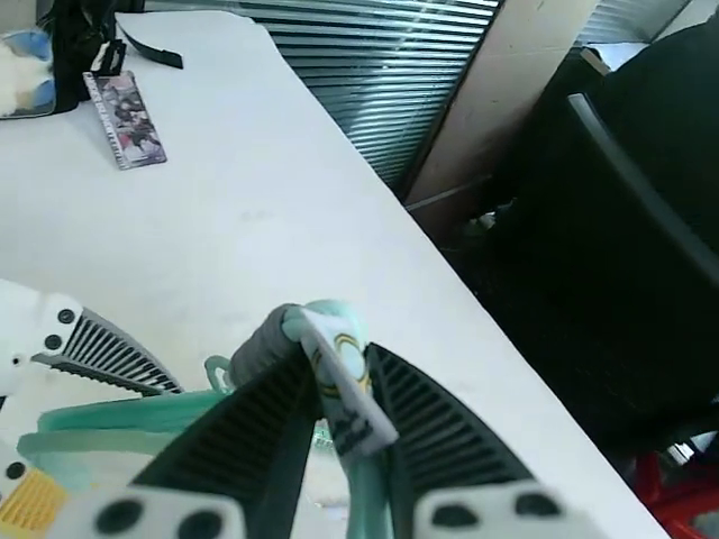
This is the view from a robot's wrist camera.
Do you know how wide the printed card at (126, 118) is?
4.5 centimeters
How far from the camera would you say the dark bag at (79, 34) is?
45.9 centimeters
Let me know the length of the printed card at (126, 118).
9.4 centimeters
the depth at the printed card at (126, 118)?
50.1 centimeters
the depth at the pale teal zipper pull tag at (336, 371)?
11.2 centimeters
